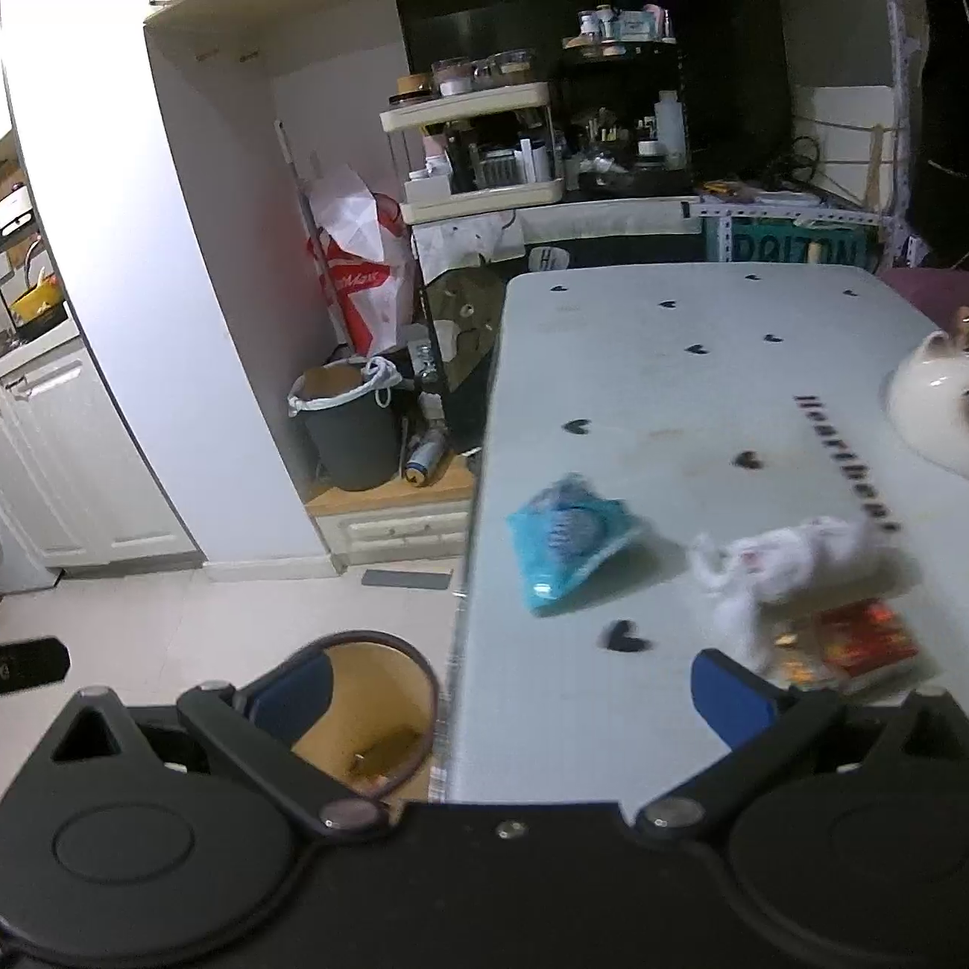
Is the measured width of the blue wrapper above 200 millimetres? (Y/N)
N.

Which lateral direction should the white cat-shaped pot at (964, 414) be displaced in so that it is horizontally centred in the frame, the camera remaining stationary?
Left.

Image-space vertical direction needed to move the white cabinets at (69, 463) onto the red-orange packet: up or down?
Down.

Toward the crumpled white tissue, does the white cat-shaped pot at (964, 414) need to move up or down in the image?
Down.

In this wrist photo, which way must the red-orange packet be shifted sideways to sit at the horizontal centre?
Left.

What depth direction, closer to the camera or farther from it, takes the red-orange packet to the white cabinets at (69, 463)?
Farther.

